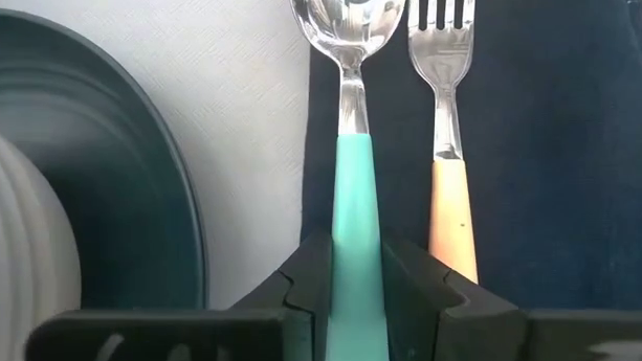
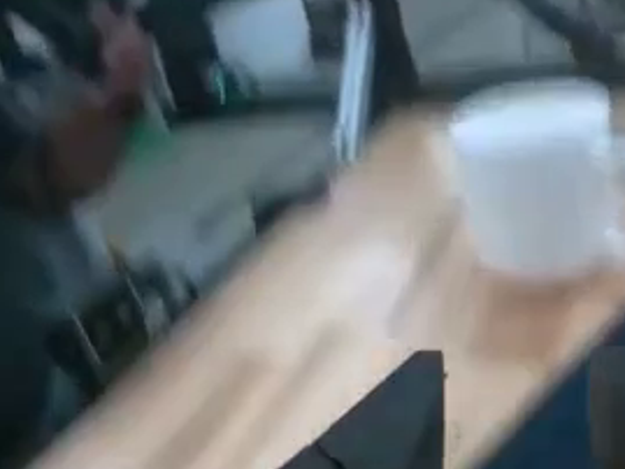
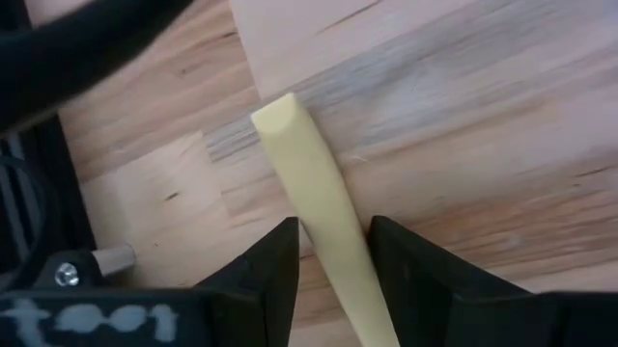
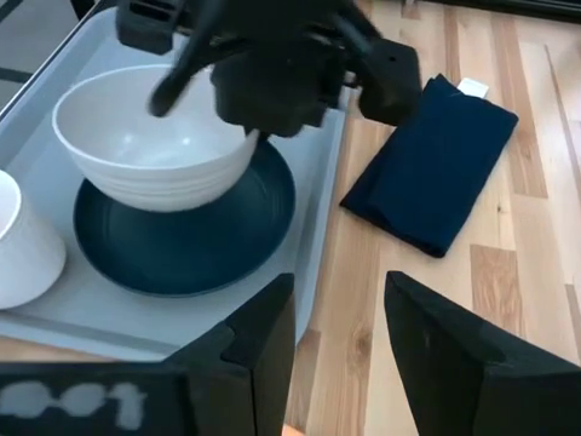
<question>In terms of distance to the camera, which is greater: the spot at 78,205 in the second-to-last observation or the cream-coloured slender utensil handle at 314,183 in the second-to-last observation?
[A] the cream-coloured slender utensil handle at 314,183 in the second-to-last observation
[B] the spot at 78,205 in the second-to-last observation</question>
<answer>[B]</answer>
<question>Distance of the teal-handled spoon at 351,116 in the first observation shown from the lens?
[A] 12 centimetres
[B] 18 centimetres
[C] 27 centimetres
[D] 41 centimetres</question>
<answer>[A]</answer>
